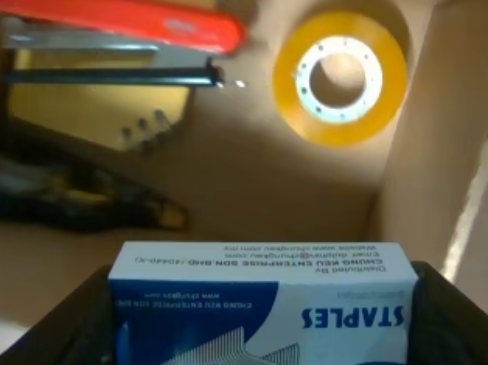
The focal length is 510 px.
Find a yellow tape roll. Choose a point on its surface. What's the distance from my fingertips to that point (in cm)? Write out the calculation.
Where the fingertips would meet: pixel (256, 305), depth ≈ 9.5 cm
Yellow tape roll: pixel (333, 34), depth ≈ 20.7 cm
Forward = object depth − fingertip depth = 20.7 − 9.5 = 11.2 cm
Right of the fingertips ≈ 3.1 cm
Down from the fingertips ≈ -7.0 cm
Total distance = √(forward² + right² + down²) = √(11.2² + 3.1² + (-7.0)²) = 13.6 cm
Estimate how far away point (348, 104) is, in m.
0.21
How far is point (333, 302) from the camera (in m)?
0.08
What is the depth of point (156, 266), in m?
0.09
